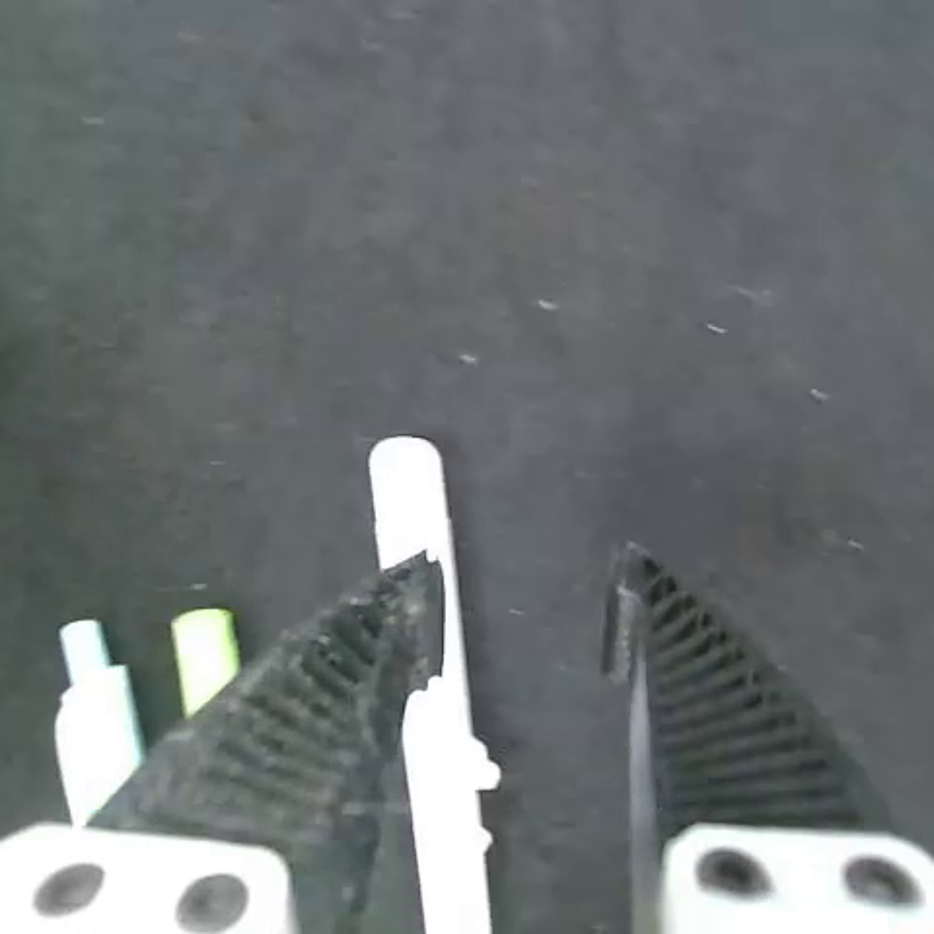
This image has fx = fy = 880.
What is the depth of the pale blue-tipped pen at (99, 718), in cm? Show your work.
True size ≈ 1.6 cm
Edges: (54, 728), (135, 712)
Apparent size = √((135 − 54)² + (728 − 712)²) = 83 px
Distance = focal length × true size / apparent size = 880 × 1.6 / 83 = 17.0 cm
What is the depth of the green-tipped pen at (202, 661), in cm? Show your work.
True size ≈ 1.2 cm
Edges: (175, 666), (240, 655)
Apparent size = √((240 − 175)² + (666 − 655)²) = 66 px
Distance = focal length × true size / apparent size = 880 × 1.2 / 66 = 16.0 cm
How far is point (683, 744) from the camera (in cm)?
9.3
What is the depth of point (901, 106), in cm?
15.9
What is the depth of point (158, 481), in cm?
16.6
